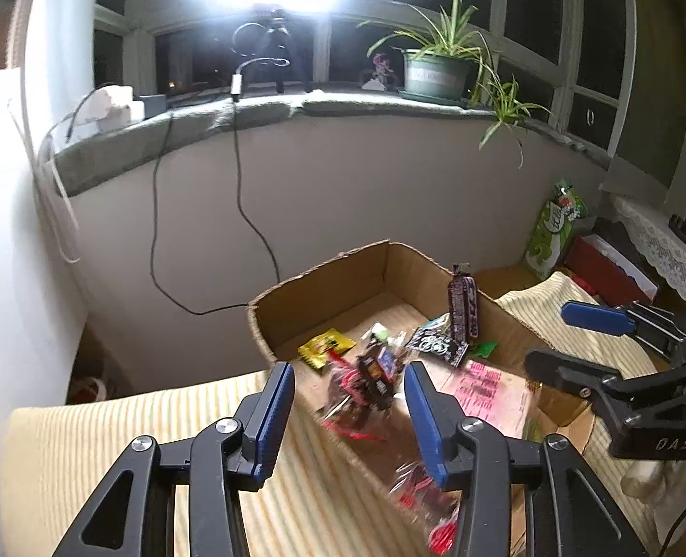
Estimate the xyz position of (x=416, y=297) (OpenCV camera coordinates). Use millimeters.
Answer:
(76, 20, 300)

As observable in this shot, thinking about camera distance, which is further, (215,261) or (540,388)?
(215,261)

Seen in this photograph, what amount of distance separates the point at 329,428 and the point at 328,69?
1.212m

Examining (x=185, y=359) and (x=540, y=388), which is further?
(x=185, y=359)

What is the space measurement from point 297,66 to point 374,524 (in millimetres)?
642

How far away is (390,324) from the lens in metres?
0.288

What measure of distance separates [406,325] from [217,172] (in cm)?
34.8

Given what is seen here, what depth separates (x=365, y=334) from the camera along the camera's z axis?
0.275 meters

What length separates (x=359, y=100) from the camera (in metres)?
0.415

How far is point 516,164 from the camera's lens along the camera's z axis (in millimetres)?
590

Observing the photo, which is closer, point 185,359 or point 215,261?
point 215,261

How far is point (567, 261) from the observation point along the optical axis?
2.294ft

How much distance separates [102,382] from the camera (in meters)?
0.448

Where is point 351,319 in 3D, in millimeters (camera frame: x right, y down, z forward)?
(9, 41, 292)

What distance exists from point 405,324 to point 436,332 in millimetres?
57

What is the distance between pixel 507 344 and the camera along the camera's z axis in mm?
226

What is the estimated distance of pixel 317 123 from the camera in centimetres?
41.5

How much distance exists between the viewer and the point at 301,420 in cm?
21.2

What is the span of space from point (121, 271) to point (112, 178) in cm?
16.7

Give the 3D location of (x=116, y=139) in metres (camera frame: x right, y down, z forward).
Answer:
(-0.339, -0.212, 0.310)

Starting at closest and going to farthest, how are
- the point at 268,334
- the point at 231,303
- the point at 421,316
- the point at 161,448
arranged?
the point at 161,448 < the point at 268,334 < the point at 421,316 < the point at 231,303

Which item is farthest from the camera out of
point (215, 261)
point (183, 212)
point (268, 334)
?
point (215, 261)

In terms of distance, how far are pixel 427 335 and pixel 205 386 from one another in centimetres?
19.7
